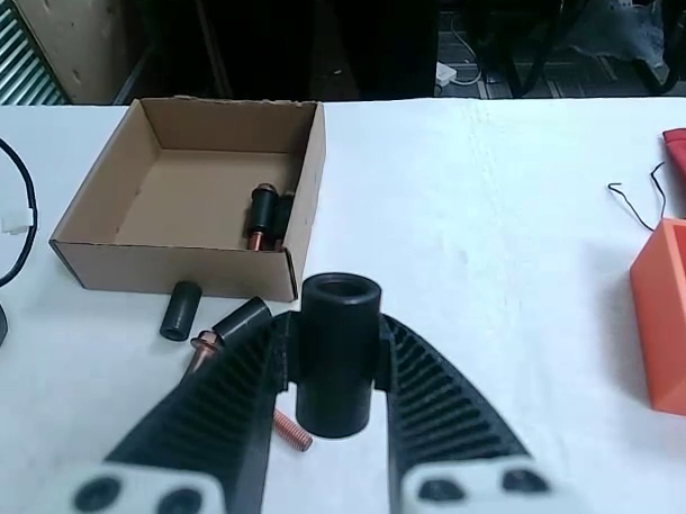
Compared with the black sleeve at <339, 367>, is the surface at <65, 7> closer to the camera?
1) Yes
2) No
2
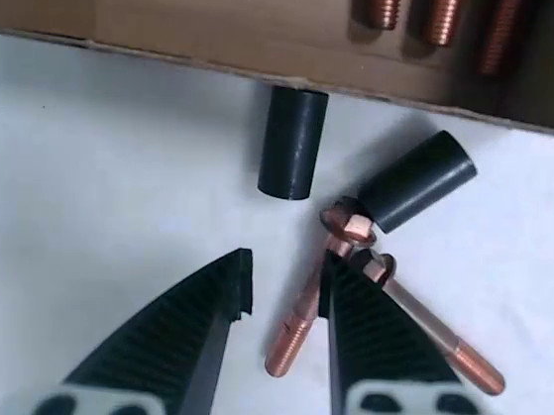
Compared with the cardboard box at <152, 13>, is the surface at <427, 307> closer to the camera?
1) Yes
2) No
2
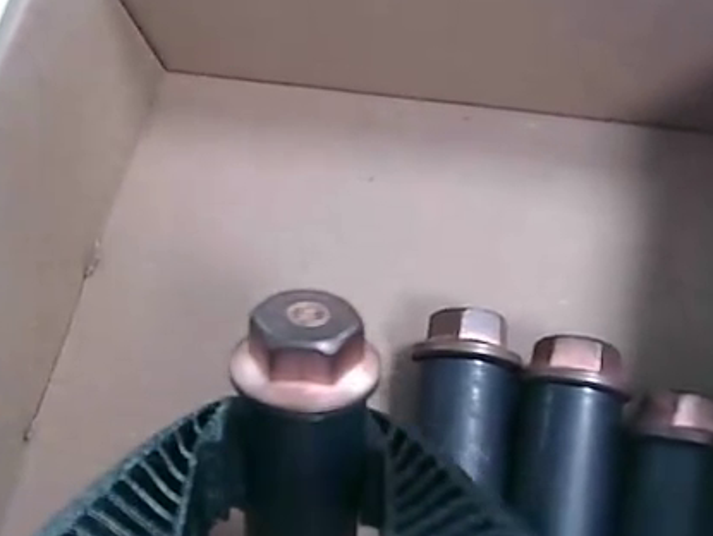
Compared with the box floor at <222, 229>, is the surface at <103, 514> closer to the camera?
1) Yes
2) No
1
